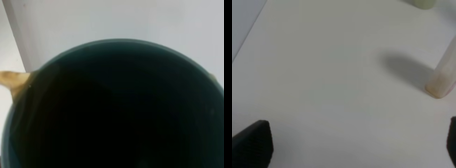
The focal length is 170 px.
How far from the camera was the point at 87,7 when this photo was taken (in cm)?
23.3

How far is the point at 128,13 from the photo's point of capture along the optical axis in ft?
0.751

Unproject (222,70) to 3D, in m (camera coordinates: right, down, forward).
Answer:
(0.148, -0.009, 0.236)

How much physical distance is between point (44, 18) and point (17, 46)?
0.050 m

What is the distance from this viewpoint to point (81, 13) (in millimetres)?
235

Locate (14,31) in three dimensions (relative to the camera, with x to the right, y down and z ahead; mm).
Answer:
(-123, -59, 224)

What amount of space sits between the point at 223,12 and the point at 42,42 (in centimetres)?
24.1

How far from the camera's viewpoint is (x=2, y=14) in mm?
210

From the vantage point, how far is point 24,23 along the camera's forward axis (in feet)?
0.760

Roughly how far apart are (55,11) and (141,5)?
0.113m

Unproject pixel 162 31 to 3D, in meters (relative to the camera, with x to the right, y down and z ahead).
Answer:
(0.067, -0.062, 0.233)

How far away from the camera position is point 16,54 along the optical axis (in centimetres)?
22.6

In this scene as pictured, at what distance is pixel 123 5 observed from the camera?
0.227 metres

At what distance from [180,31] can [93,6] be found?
11.9cm

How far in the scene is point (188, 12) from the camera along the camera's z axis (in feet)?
0.741

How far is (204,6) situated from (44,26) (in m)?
0.211

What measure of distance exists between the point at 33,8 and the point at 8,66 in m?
0.082

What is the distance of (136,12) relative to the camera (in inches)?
8.98
